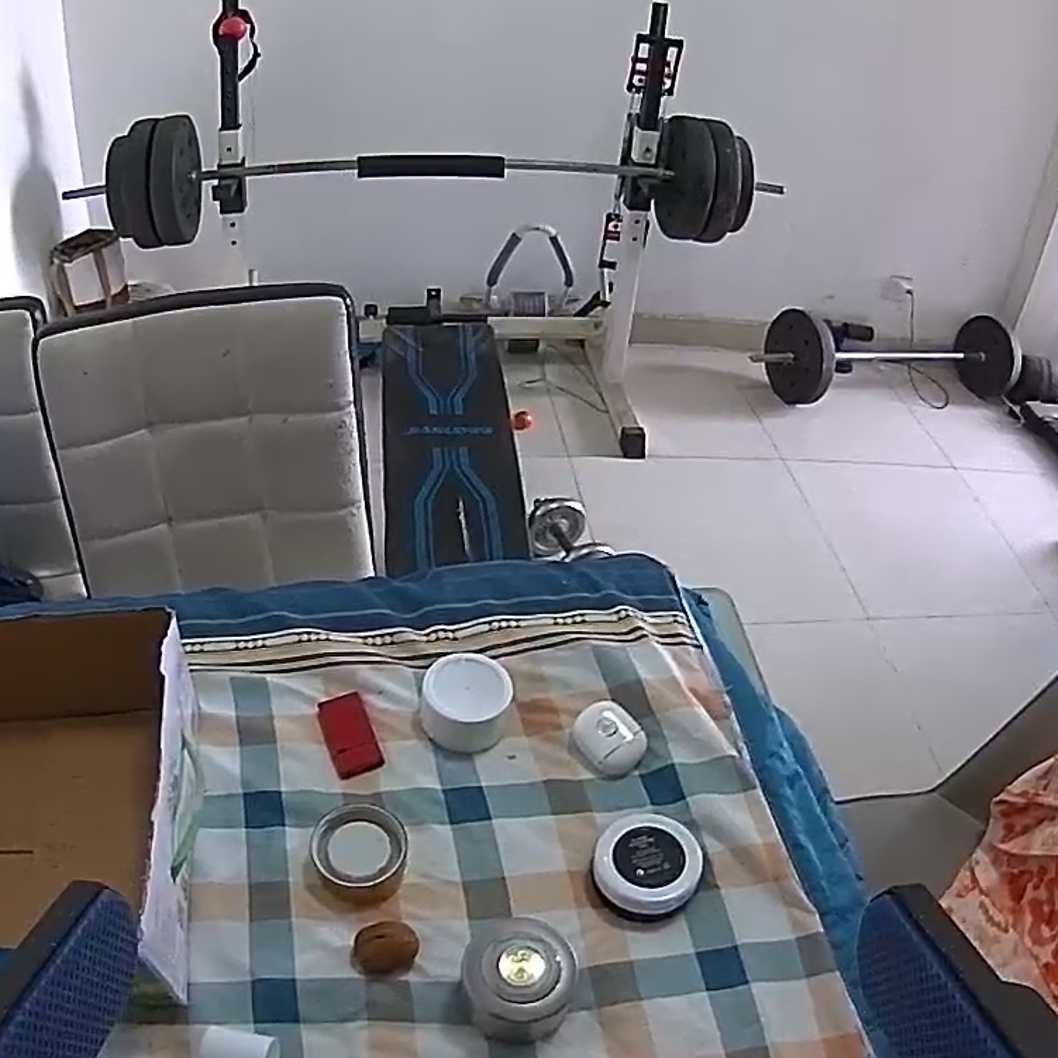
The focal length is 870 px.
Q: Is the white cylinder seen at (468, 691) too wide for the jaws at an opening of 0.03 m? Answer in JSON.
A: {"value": true}
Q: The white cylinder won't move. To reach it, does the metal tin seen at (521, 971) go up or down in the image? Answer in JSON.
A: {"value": "up"}
